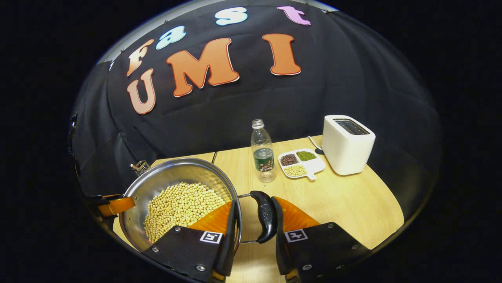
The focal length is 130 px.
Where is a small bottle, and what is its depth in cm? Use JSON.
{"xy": [262, 149], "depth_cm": 36.0}
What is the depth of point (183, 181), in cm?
24.3
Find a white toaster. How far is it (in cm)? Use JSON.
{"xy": [347, 136], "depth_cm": 28.3}
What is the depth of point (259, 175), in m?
0.418
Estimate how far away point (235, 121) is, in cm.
68.7
